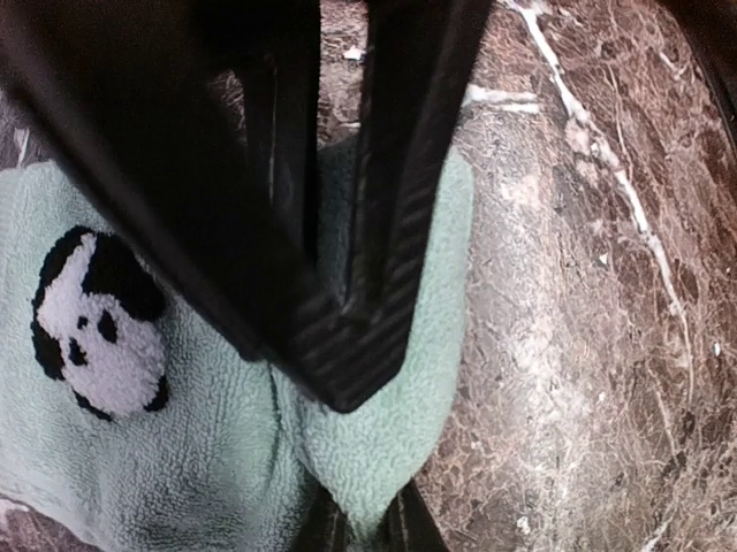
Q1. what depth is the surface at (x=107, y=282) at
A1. About 9.7 cm.

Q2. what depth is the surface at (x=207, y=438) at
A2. About 9.2 cm.

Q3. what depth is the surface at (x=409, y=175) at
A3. About 5.2 cm.

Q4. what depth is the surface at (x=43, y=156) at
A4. About 13.0 cm.

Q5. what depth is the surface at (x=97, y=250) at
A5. About 9.8 cm.

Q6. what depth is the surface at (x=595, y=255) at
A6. About 11.8 cm.

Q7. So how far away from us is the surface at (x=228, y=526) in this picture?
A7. About 9.0 cm.

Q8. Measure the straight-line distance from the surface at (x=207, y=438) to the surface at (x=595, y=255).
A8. About 13.2 cm.

